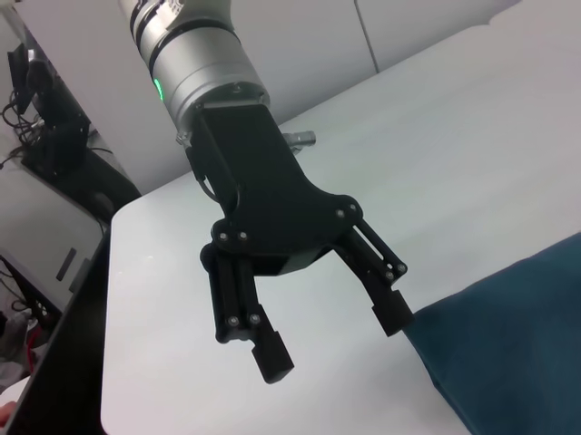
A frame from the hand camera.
When you look at this picture and think about how far things are from the camera, which would you say is nearer, the surface at column 481, row 192 or the surface at column 94, row 111?
The surface at column 481, row 192 is nearer.
How far from the surface at column 17, row 294 is the surface at column 532, row 90?
About 156 centimetres, straight-line.
Do you think the surface at column 211, row 372 or the surface at column 17, row 294 is closer to the camera?
The surface at column 211, row 372 sits closer.
Less than 90 centimetres between the lens and the surface at column 532, row 90? Reply YES or NO.
YES
Please determine how far apart the surface at column 507, row 17 and the surface at column 211, row 372 are.
61 centimetres
the depth at the surface at column 507, row 17?
Estimated at 75 centimetres.
